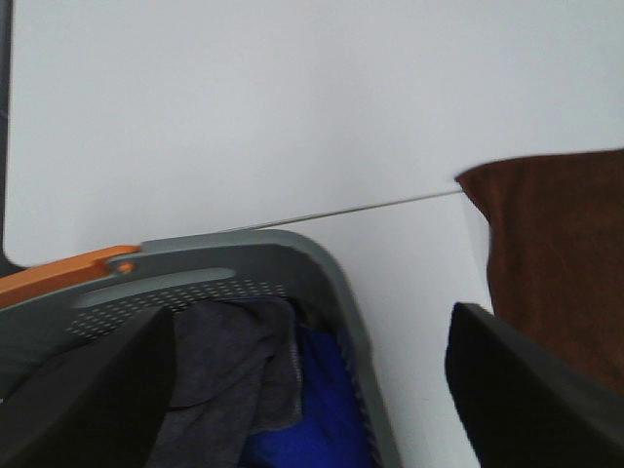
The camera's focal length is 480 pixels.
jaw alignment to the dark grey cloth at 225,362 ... 6.4cm to the left / 17.3cm down.
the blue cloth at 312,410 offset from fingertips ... 0.5cm to the right / 20.9cm down / 19.9cm forward.
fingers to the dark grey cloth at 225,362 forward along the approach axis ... 21.4cm.
